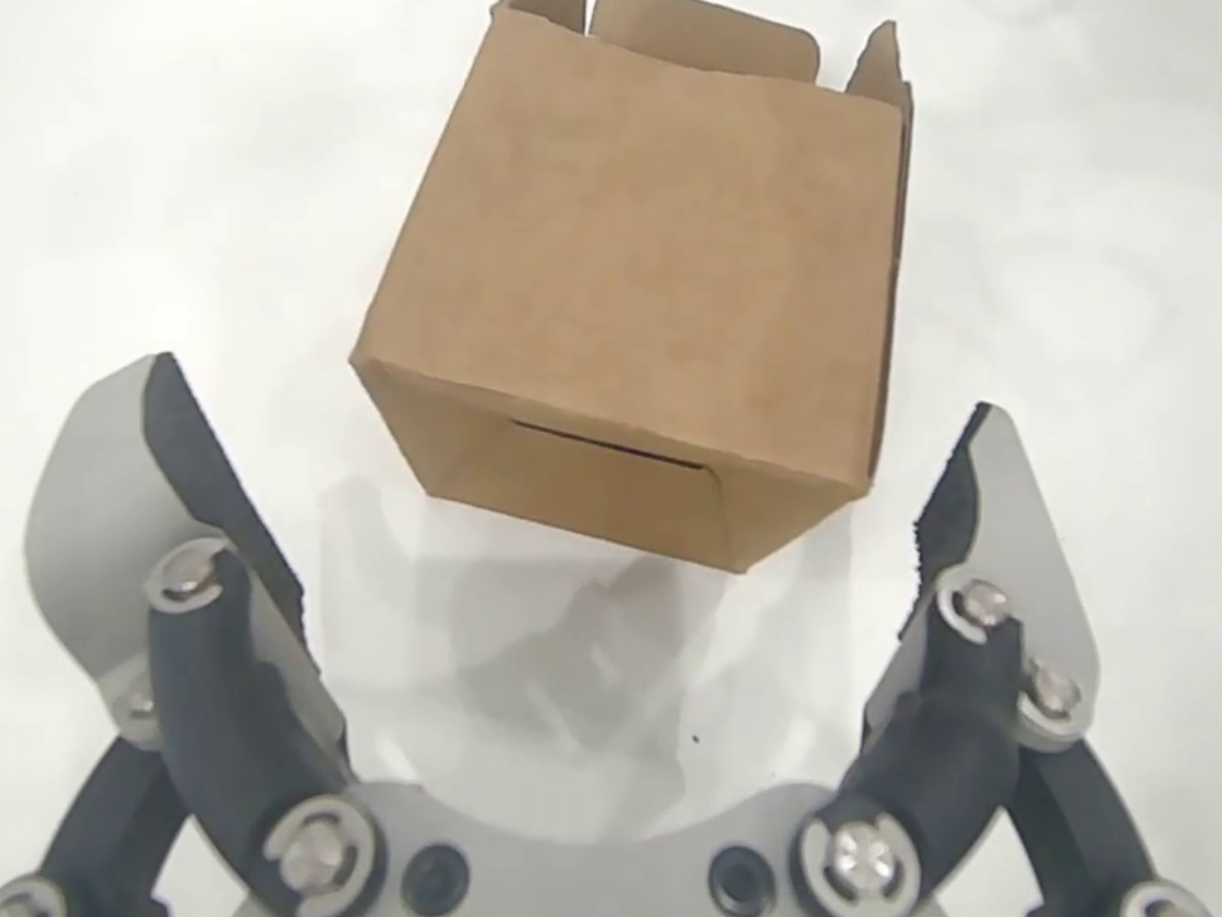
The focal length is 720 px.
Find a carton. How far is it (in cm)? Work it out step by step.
Location: (644, 307)
Opposite edges: (414, 202), (893, 318)
Apparent size = sqrt((893 - 414)^2 + (318 - 202)^2) = 493 px
Actual size: about 7.9 cm
Depth = focal length * actual size / apparent size = 720 * 7.9 / 493 = 11.5 cm
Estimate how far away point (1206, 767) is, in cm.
16.6
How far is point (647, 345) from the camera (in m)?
0.11
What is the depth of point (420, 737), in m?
0.16
